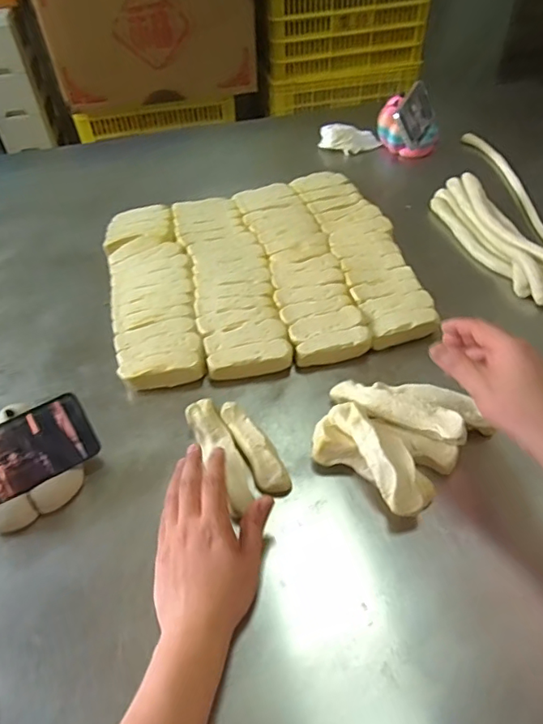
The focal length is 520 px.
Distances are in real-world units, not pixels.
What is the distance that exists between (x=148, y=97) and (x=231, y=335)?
5.461 feet

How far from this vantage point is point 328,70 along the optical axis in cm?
199.6

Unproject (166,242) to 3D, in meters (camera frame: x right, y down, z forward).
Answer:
(-0.160, -0.182, 0.789)

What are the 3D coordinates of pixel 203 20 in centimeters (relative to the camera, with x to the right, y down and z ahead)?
(-23.0, -116.2, 176.2)

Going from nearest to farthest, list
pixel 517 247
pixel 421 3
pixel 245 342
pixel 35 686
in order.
pixel 35 686
pixel 245 342
pixel 517 247
pixel 421 3

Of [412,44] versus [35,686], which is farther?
[412,44]

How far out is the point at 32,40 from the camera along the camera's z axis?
207.7cm

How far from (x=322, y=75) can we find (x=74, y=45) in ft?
2.96

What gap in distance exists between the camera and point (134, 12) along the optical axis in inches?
67.24

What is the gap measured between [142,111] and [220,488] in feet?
6.29

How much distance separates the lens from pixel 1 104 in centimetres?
203.4

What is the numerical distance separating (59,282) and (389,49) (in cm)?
172.4

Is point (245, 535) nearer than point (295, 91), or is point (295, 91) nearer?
point (245, 535)

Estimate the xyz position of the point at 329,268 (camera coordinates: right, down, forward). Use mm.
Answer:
(81, -132, 727)

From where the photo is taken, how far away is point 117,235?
817 mm

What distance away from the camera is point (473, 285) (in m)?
0.81

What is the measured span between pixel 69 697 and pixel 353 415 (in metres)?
0.37

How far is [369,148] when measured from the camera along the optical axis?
102.7cm

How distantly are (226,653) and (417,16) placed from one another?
2136mm

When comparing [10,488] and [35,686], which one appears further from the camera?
[10,488]

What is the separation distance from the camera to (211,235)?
0.80m

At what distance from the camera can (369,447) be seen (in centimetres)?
53.7

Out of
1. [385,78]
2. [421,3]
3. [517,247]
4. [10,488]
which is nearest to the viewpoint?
[10,488]
